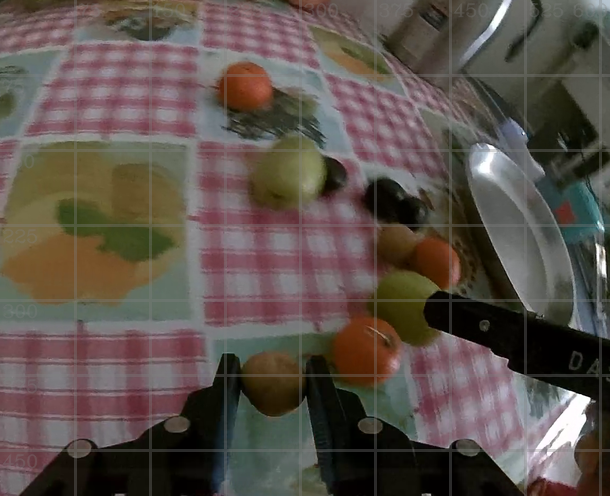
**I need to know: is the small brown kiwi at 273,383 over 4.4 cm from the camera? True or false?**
True.

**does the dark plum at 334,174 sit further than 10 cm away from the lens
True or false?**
True.

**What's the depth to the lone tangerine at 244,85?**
20.4 cm.

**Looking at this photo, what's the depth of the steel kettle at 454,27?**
34.5 cm.

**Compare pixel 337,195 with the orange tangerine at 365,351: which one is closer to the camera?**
The orange tangerine at 365,351.

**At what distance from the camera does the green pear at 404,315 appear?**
17.1 cm.

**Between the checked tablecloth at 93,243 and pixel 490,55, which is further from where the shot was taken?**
Pixel 490,55.

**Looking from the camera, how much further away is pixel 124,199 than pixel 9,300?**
5.0 cm.

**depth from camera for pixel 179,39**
24.2 cm.

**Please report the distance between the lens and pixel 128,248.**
14.9 cm.

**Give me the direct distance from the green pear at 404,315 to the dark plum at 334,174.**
9.8 cm.

